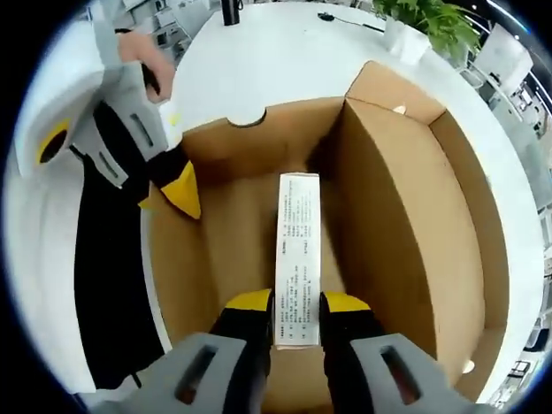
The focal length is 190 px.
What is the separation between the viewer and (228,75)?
11.29 inches

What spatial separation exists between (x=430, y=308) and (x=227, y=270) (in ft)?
0.56

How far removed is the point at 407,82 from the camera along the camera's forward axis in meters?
0.10

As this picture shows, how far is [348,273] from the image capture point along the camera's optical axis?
159mm

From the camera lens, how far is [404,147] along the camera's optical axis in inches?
4.50

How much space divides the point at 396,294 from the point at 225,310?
11.0cm

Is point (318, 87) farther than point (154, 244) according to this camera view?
Yes

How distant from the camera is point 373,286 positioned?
0.12m

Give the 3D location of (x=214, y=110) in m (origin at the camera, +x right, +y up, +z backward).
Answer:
(-0.099, 0.152, -0.254)

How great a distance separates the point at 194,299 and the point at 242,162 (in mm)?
125

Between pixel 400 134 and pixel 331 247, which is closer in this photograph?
pixel 400 134

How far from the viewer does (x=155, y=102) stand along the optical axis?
0.268 ft

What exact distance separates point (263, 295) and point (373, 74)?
170mm

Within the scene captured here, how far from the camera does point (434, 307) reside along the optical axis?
0.218 ft

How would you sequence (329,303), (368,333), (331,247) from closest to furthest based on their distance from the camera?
(368,333)
(329,303)
(331,247)

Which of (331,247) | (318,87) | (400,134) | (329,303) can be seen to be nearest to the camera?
(329,303)

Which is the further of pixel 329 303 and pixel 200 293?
pixel 200 293

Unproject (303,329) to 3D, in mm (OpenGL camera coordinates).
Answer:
(16, -74, -94)

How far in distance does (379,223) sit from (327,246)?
6.6 centimetres

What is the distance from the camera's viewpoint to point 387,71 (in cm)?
9.5

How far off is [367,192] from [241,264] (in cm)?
12.8

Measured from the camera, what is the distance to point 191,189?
0.440 feet

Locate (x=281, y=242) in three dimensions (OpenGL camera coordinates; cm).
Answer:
(0.4, -2.3, -11.7)
